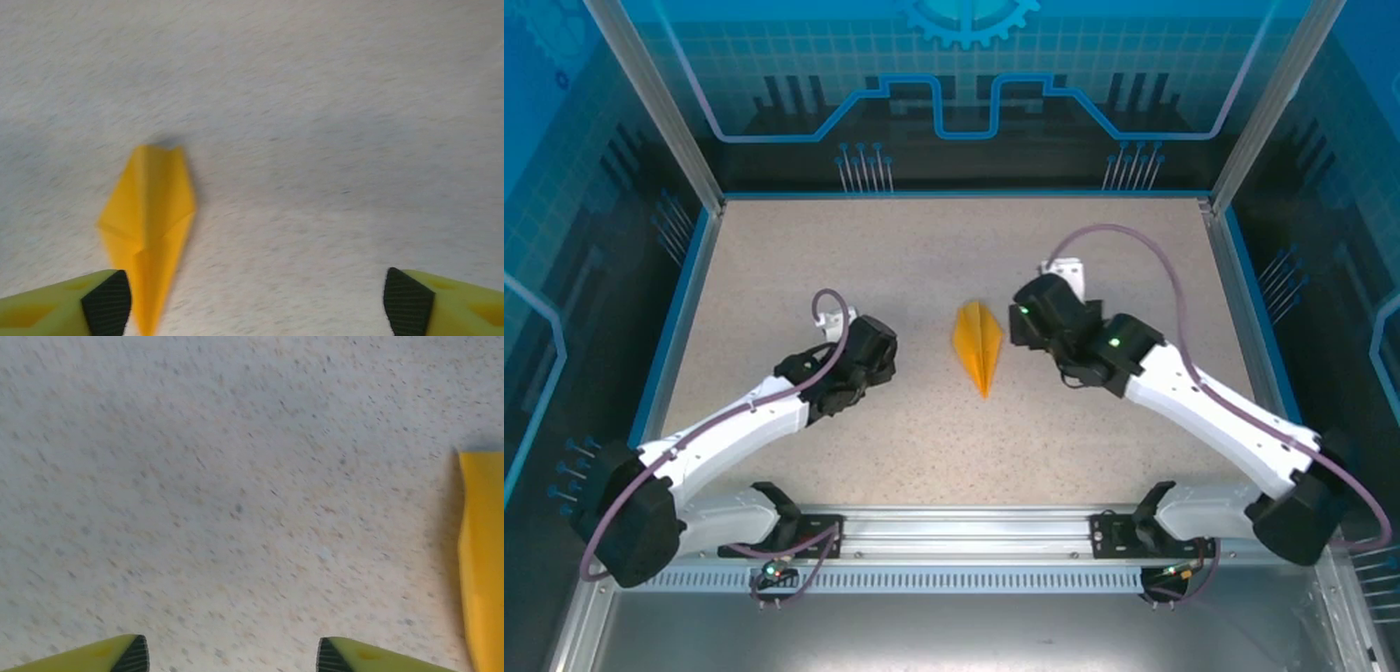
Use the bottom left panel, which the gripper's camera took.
Hey, is the paper plane located at (483, 572) within 48 cm of your fingertips right now?
A. Yes
B. No
A.
